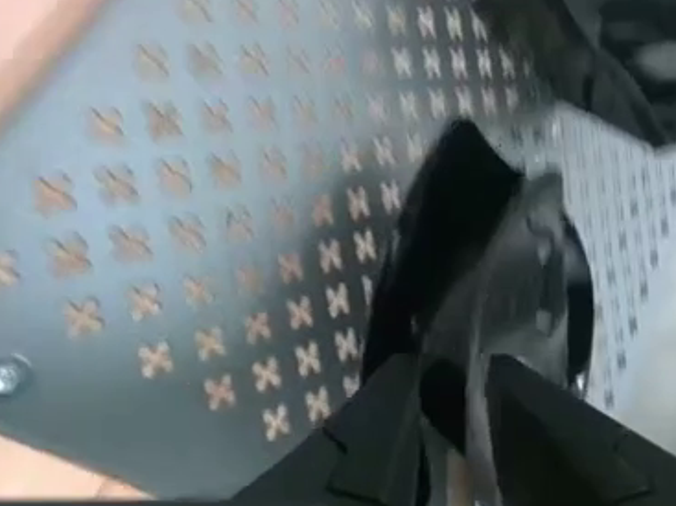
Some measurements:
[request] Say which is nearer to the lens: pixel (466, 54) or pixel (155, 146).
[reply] pixel (155, 146)
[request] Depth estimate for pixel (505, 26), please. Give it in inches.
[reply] approximately 6.9 inches
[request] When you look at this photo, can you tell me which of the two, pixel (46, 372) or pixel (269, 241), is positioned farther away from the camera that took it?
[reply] pixel (269, 241)
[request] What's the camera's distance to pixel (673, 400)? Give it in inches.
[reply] approximately 88.5 inches
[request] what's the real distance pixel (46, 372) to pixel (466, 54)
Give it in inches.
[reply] approximately 5.4 inches
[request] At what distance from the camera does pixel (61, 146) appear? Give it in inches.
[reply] approximately 4.4 inches
